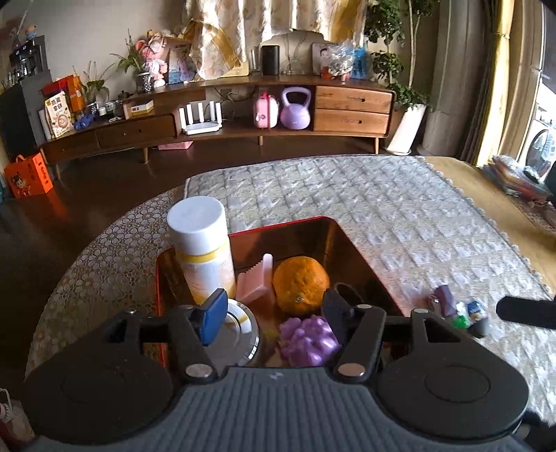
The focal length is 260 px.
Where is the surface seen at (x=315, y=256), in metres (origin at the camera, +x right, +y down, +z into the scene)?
(0.043, 0.026, 0.277)

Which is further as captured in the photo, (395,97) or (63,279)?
(395,97)

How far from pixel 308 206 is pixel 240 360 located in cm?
25.8

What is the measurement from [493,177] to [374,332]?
2.271 ft

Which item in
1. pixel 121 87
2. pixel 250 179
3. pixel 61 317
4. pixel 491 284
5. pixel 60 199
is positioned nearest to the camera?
pixel 61 317

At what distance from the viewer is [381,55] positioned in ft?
4.407

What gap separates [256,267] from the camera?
249 mm

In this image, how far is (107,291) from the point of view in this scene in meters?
0.263

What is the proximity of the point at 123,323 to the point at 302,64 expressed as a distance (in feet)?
6.090

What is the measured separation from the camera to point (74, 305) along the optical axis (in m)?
0.242

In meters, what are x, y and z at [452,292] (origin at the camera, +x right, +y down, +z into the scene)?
(0.216, 0.074, 0.258)

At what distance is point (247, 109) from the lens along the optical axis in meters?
1.649

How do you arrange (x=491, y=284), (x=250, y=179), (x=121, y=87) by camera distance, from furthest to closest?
(x=121, y=87) > (x=250, y=179) > (x=491, y=284)

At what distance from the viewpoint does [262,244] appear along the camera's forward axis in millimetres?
262

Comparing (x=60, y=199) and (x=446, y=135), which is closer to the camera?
(x=60, y=199)

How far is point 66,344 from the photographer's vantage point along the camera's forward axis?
202 millimetres

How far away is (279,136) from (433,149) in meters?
1.146

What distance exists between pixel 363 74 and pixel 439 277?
1.744 meters

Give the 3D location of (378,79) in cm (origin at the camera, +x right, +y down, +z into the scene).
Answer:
(72.9, -108.1, 150.7)

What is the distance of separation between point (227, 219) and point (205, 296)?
0.496ft

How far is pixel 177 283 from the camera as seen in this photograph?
0.781 feet

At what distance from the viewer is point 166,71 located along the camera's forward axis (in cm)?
137.4

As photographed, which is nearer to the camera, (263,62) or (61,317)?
(61,317)
